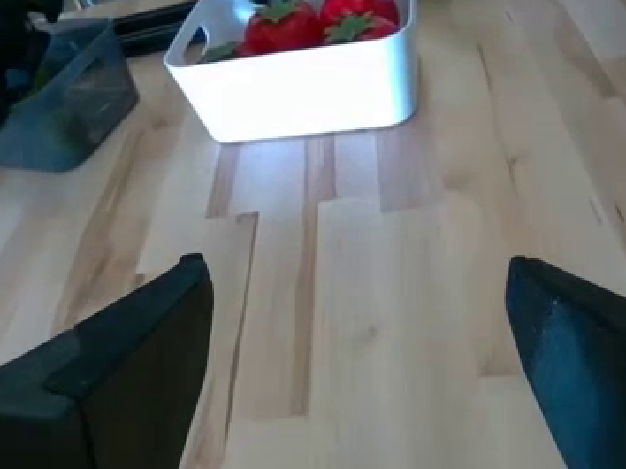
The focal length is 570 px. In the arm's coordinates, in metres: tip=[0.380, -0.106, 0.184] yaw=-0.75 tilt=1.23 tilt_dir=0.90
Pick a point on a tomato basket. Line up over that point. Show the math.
Tomato basket: pixel (324, 87)
Where the gripper would land: below the image
Offset right in the image ~ -0.030 m
Offset up in the image ~ 0.300 m
Image right, in the arm's axes = (cos(yaw), sin(yaw)) = (cos(-0.75), sin(-0.75)) = (0.732, -0.682)
Image up, in the arm's axes = (-sin(yaw), cos(yaw)) = (0.682, 0.732)
Move = offset right * image right + offset up * image up = -0.030 * (0.732, -0.682) + 0.300 * (0.682, 0.732) = (0.183, 0.240) m
New position = tip + move = (0.380, -0.106) + (0.183, 0.240) = (0.563, 0.134) m
Distance to move = sqrt(0.183**2 + 0.240**2) = 0.302 m
Lined up before moving (within 0.02 m)? 0.302 >= 0.02, so no
